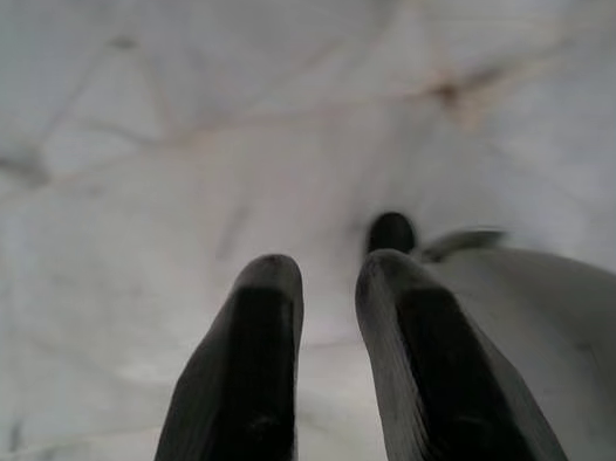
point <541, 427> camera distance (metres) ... 0.063
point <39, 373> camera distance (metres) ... 0.760
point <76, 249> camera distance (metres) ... 0.755
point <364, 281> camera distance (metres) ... 0.095
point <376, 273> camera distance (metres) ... 0.090
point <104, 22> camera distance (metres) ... 0.766
